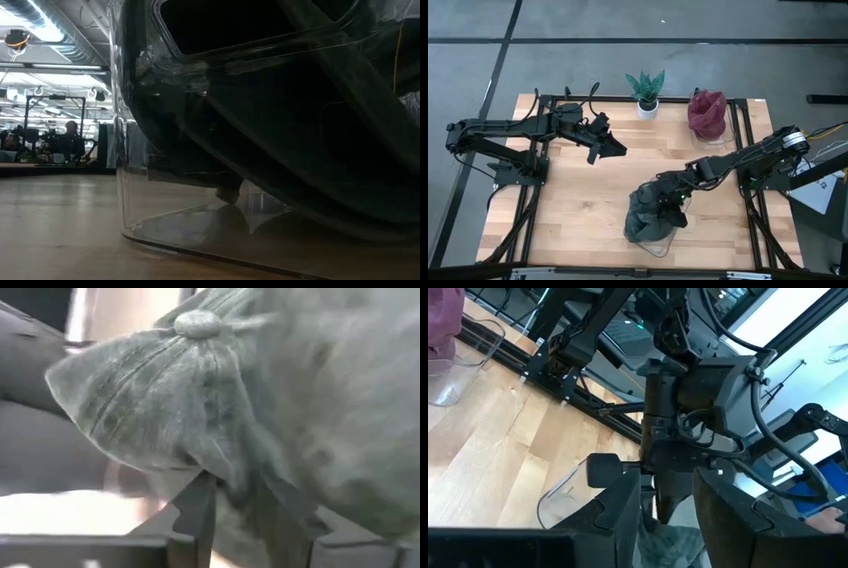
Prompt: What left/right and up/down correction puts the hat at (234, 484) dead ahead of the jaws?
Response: 0.001 m to the left, 0.004 m up

